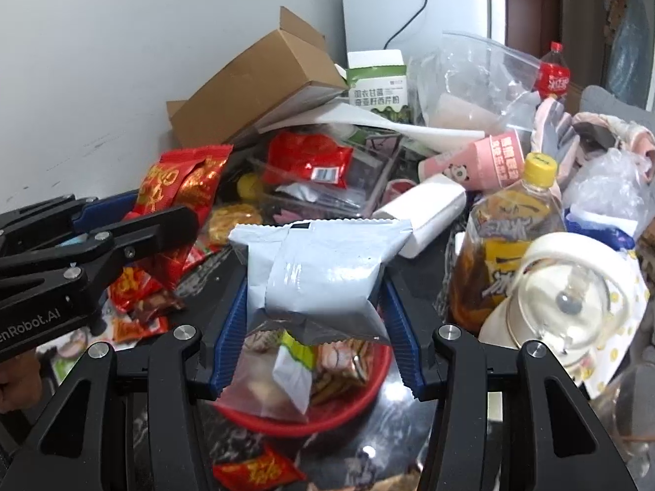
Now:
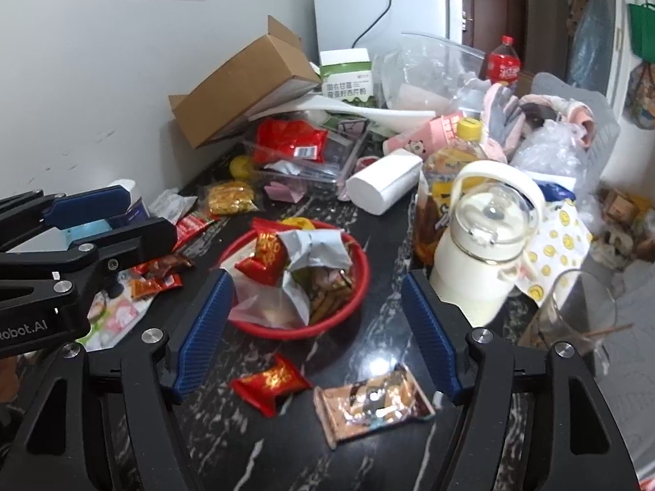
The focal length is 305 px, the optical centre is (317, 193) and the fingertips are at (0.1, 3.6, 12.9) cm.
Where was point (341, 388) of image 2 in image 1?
[341, 490]
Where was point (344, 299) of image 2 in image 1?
[356, 386]
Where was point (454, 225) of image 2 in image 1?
[514, 312]
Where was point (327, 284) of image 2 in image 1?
[336, 369]
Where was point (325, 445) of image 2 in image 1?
out of view
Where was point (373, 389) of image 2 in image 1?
out of view
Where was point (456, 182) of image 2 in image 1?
[524, 260]
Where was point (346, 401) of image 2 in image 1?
out of view
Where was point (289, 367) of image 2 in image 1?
[280, 459]
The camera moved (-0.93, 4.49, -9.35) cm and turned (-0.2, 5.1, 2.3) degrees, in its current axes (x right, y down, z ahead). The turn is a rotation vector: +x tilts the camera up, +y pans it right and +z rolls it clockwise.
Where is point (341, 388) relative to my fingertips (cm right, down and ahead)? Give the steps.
In image 1: (341, 490)
Lens distortion: too large to triangulate
Estimated depth ≈ 24.7 cm
Right of the camera ≈ 2.3 cm
Down from the camera ≈ 18.6 cm
Offset = (right, down, depth) - fingertips = (2.3, 18.6, 24.7) - (0.1, 3.6, 12.9) = (2.2, 15.0, 11.8) cm
Between the fingers? no
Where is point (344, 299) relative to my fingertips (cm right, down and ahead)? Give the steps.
In image 1: (356, 386)
Lens distortion: too large to triangulate
Estimated depth ≈ 32.1 cm
Right of the camera ≈ 3.0 cm
Down from the camera ≈ 11.7 cm
Offset = (right, down, depth) - fingertips = (3.0, 11.7, 32.1) - (0.1, 3.6, 12.9) = (2.9, 8.1, 19.2) cm
Between the fingers? no
